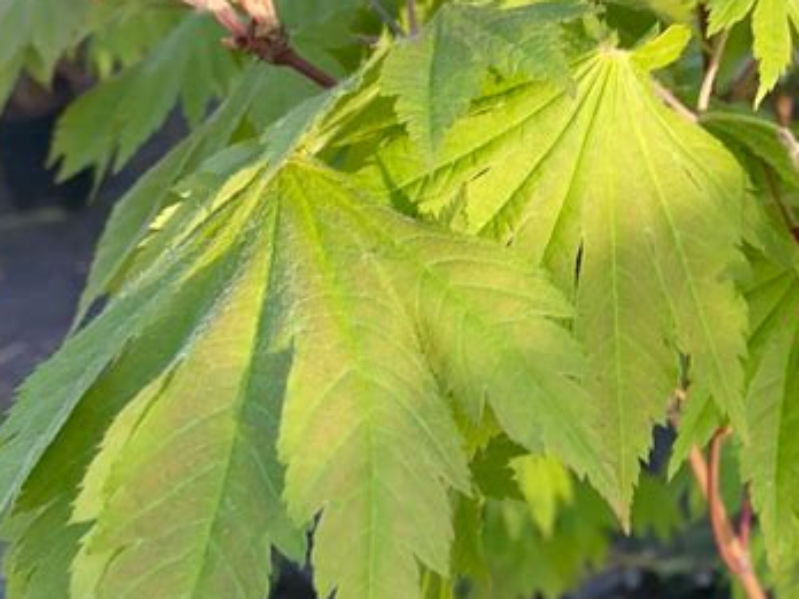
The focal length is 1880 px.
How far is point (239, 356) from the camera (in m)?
0.379
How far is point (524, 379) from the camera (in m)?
0.376
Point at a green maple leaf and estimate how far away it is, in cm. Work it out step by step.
Location: (609, 228)
Edge pixels: (522, 86), (728, 411)
Apparent size = sqrt((728 - 522)^2 + (411 - 86)^2) = 385 px
True size: about 8.4 cm
Distance from the camera = focal length * true size / apparent size = 1880 * 8.4 / 385 = 41.0 cm
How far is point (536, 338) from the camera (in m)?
0.380
